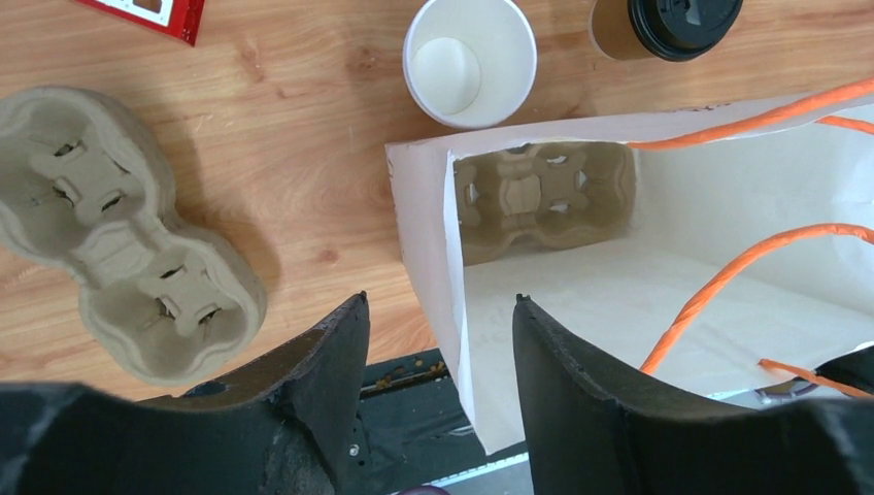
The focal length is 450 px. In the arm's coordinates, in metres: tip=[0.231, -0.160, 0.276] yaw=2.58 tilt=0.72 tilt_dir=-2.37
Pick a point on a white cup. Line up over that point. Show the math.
White cup: pixel (468, 43)
Going straight down, the gripper lands at: (380, 214)
Gap right in the image ≈ 0.069 m
Gap up in the image ≈ 0.142 m
Image right, in the arm's axes = (cos(yaw), sin(yaw)) = (cos(2.58), sin(2.58)) = (-0.846, 0.533)
Image up, in the arm's axes = (-sin(yaw), cos(yaw)) = (-0.533, -0.846)
Move = gap right × image right + gap up × image up = 0.069 × (-0.846, 0.533) + 0.142 × (-0.533, -0.846) = (-0.134, -0.083) m
New position = tip + move = (0.231, -0.160) + (-0.134, -0.083) = (0.097, -0.243) m
Distance to move = √((-0.134)² + (-0.083)²) = 0.158 m
Already lined up (within 0.02 m)? 0.158 ≥ 0.02, so no
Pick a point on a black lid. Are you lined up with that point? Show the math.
Black lid: pixel (681, 26)
Going straight down, the gripper lands at: (380, 214)
Gap right in the image ≈ 0.208 m
Gap up in the image ≈ 0.147 m
Image right, in the arm's axes = (cos(yaw), sin(yaw)) = (cos(2.58), sin(2.58)) = (-0.846, 0.533)
Image up, in the arm's axes = (-sin(yaw), cos(yaw)) = (-0.533, -0.846)
Move = gap right × image right + gap up × image up = 0.208 × (-0.846, 0.533) + 0.147 × (-0.533, -0.846) = (-0.254, -0.013) m
New position = tip + move = (0.231, -0.160) + (-0.254, -0.013) = (-0.023, -0.173) m
Distance to move = √((-0.254)² + (-0.013)²) = 0.254 m
Lined up (within 0.02 m)? 0.254 ≥ 0.02, so no
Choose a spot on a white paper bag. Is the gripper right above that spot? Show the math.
White paper bag: pixel (781, 177)
Going straight down, the gripper lands at: (380, 214)
Gap right in the image ≈ 0.207 m
Gap up in the image ≈ 0.043 m
Image right, in the arm's axes = (cos(yaw), sin(yaw)) = (cos(2.58), sin(2.58)) = (-0.846, 0.533)
Image up, in the arm's axes = (-sin(yaw), cos(yaw)) = (-0.533, -0.846)
Move = gap right × image right + gap up × image up = 0.207 × (-0.846, 0.533) + 0.043 × (-0.533, -0.846) = (-0.198, 0.074) m
New position = tip + move = (0.231, -0.160) + (-0.198, 0.074) = (0.033, -0.086) m
Distance to move = √((-0.198)² + 0.074²) = 0.211 m
Lined up (within 0.02 m)? 0.211 ≥ 0.02, so no
